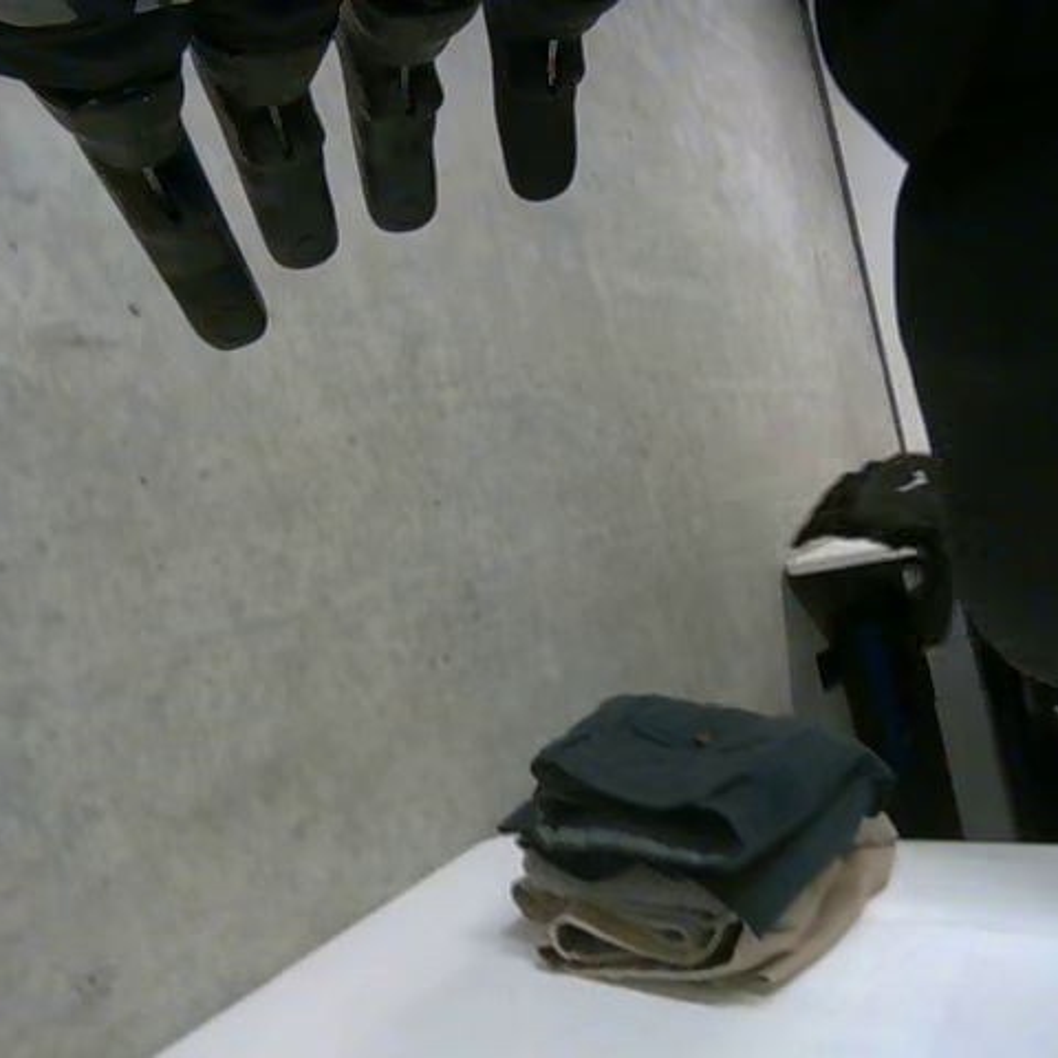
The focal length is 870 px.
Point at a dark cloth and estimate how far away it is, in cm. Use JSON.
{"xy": [743, 803], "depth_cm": 52.6}
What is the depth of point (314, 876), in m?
0.799
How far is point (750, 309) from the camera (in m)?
1.885
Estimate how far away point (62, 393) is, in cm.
69.1
